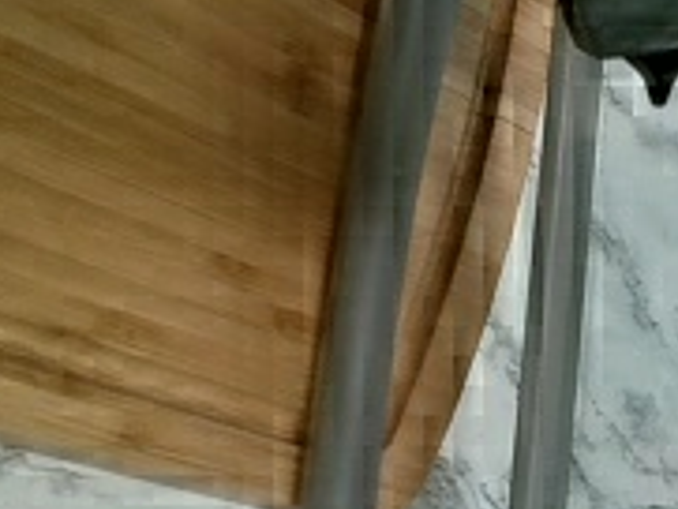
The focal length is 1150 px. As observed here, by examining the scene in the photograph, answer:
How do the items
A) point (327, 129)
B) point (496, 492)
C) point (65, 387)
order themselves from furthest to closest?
point (496, 492), point (327, 129), point (65, 387)

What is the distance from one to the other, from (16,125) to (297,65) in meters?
0.075

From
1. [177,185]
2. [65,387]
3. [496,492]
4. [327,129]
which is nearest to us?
[65,387]

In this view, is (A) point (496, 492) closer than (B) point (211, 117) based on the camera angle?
No

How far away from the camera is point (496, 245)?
0.329 meters

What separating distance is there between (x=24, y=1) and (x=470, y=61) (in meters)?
0.125

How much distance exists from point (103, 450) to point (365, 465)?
2.32 inches

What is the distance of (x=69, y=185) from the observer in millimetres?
270

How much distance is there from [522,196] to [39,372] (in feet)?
0.492

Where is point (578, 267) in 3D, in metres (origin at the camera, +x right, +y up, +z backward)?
(0.057, -0.003, -0.273)

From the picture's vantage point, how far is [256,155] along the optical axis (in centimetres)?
29.5

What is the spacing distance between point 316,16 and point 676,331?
0.561 feet

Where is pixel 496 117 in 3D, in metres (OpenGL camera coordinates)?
(0.046, 0.040, -0.337)

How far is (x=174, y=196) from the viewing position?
0.925 ft

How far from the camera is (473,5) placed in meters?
0.341

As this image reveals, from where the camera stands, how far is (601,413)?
1.204ft

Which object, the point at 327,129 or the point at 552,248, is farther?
the point at 327,129

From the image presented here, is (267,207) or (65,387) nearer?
(65,387)

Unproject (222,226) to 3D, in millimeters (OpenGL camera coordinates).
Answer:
(-28, 7, -287)

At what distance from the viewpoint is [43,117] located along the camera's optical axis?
27.0cm

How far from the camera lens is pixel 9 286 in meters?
0.259

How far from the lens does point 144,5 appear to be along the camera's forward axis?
0.947 feet

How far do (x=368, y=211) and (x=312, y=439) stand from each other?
60mm
